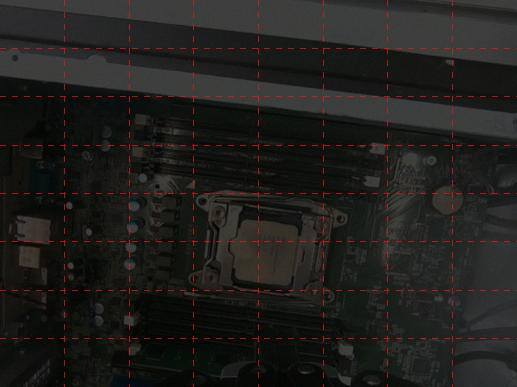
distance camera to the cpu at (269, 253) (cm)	25.8
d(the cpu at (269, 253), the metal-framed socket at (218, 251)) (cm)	3.5
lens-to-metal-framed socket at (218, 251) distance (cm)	26.2
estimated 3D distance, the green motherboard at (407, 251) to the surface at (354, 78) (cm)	19.2
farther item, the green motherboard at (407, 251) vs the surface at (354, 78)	green motherboard at (407, 251)
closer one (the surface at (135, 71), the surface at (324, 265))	surface at (135, 71)
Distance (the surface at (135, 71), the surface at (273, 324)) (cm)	21.4
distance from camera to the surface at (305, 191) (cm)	25.9
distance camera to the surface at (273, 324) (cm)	27.0
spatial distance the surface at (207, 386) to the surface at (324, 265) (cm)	16.7
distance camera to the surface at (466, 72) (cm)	10.1
